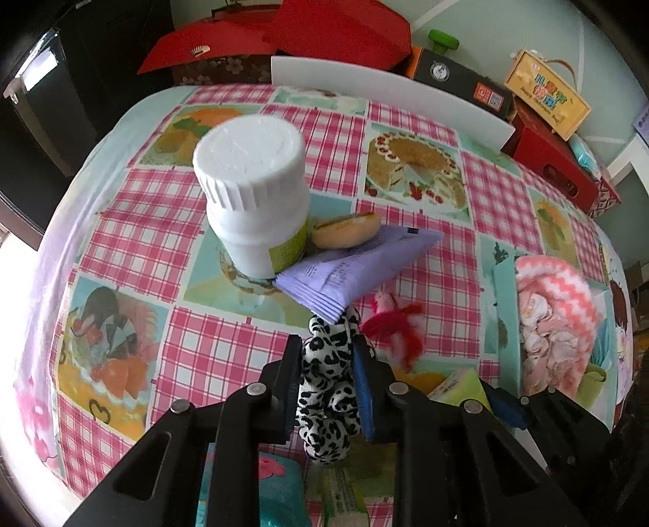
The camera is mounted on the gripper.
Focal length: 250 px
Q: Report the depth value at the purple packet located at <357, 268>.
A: 5.1 in
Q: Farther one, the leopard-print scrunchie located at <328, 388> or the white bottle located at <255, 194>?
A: the leopard-print scrunchie
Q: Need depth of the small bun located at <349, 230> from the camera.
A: 6.3 in
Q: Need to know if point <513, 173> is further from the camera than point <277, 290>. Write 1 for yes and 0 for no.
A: 1
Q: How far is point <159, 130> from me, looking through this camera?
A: 8.7 in
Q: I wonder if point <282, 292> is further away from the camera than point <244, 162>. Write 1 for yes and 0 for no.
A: 1
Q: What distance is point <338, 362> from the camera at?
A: 4.6 in
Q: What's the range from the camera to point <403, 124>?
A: 10.0 in
